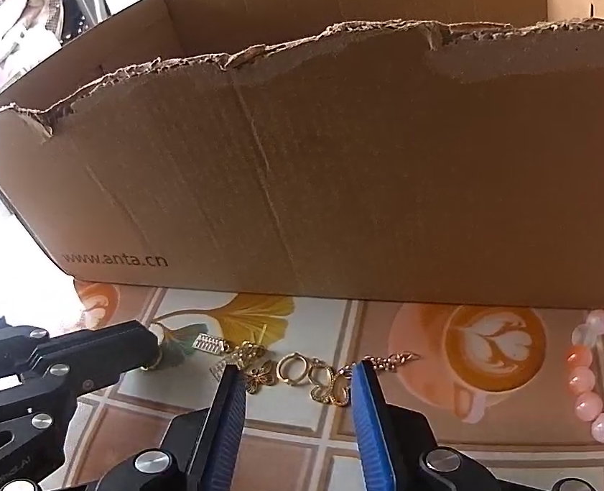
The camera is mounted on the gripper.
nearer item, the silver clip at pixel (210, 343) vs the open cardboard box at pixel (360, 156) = open cardboard box
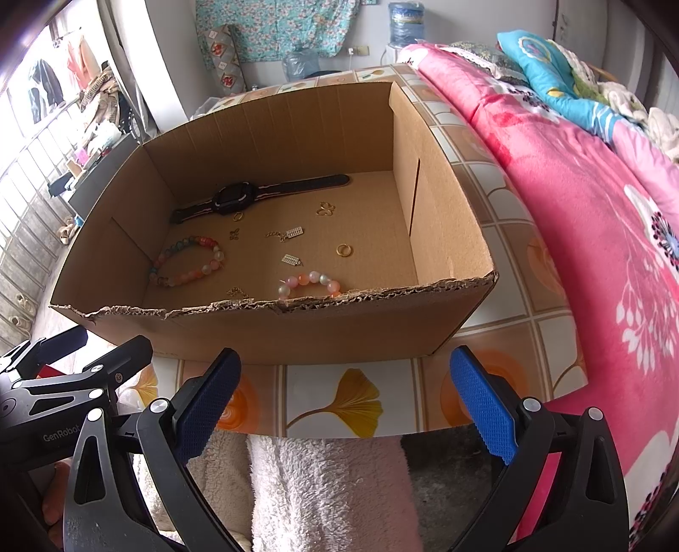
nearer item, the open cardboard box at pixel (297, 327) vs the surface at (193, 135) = open cardboard box at pixel (297, 327)
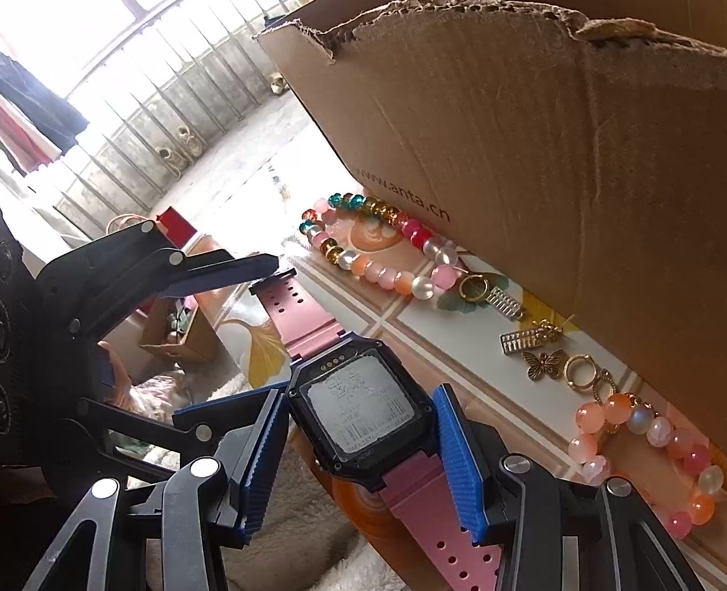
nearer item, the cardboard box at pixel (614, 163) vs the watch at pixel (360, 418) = cardboard box
